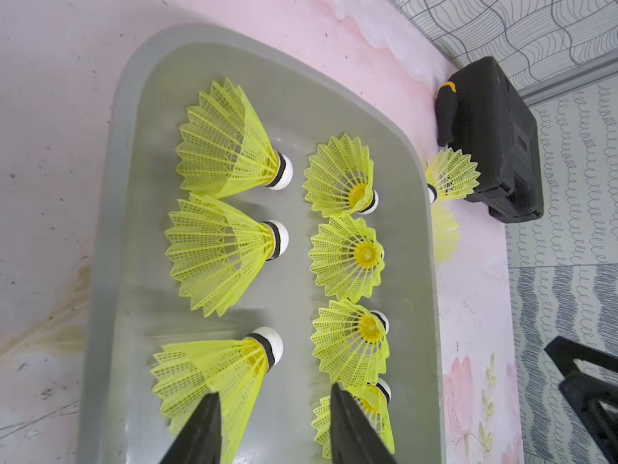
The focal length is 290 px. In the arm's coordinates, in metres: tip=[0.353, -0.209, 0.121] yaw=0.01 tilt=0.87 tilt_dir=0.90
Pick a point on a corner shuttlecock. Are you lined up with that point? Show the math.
Corner shuttlecock: pixel (199, 368)
Spot straight below the gripper: (188, 365)
Gap right in the picture: about 0.004 m
Gap up in the picture: about -0.001 m
Picture right, in the arm's axes = (cos(yaw), sin(yaw)) = (cos(0.01), sin(0.01)) = (1.000, 0.010)
Picture up, in the arm's axes = (-sin(yaw), cos(yaw)) = (-0.010, 1.000)
Move = gap right * picture right + gap up * picture up = 0.004 * (1.000, 0.010) + (-0.001) * (-0.010, 1.000) = (0.004, -0.001) m
Goal = tip + move = (0.353, -0.209) + (0.004, -0.001) = (0.357, -0.210) m
Length of the move = sqrt(0.004^2 + (-0.001)^2) = 0.004 m
Lined up (within 0.02 m)? 0.004 < 0.02, so yes
